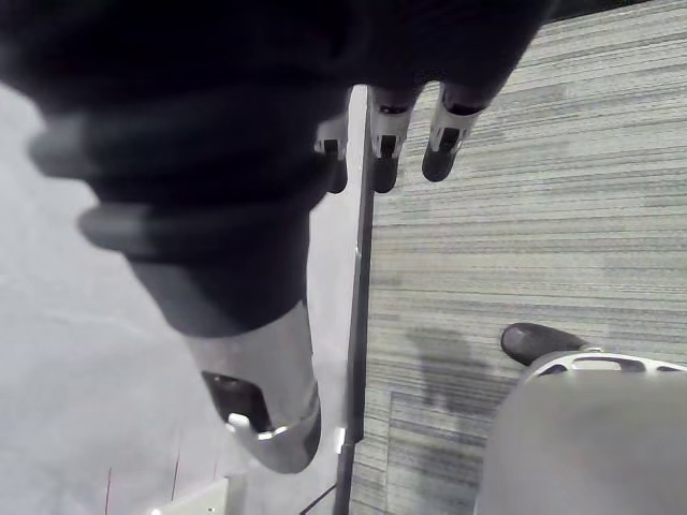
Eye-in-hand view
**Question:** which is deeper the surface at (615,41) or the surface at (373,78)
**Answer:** The surface at (615,41).

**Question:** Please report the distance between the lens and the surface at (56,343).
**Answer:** About 207 mm.

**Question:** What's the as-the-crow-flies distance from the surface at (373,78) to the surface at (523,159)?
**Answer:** About 644 mm.

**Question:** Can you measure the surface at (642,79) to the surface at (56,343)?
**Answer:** About 842 mm.

